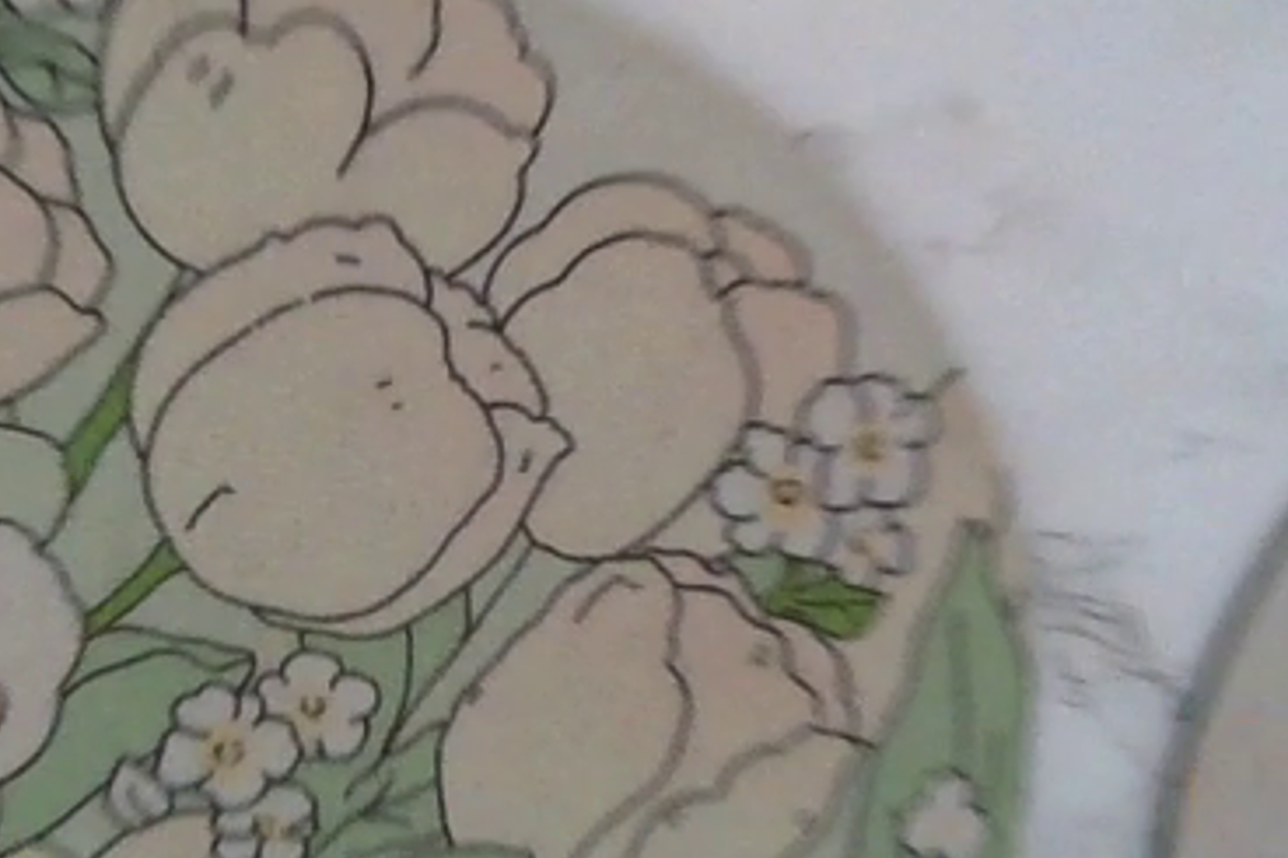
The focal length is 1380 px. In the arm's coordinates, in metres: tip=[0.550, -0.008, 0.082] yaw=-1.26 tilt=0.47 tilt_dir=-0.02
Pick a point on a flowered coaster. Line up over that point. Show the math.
Flowered coaster: at (400, 502)
Where the gripper would land: (534, 567)
Gap right in the picture ≈ -0.015 m
Gap up in the picture ≈ 0.008 m
Picture right, in the arm's axes = (cos(yaw), sin(yaw)) = (cos(-1.26), sin(-1.26)) = (0.306, -0.952)
Picture up, in the arm's axes = (-sin(yaw), cos(yaw)) = (0.952, 0.306)
Move = gap right × picture right + gap up × picture up = -0.015 × (0.306, -0.952) + 0.008 × (0.952, 0.306) = (0.003, 0.017) m
Target = tip + move = (0.550, -0.008) + (0.003, 0.017) = (0.553, 0.009) m
Length of the move = √(0.003² + 0.017²) = 0.017 m
Lined up already (within 0.02 m)? 0.017 < 0.02, so yes
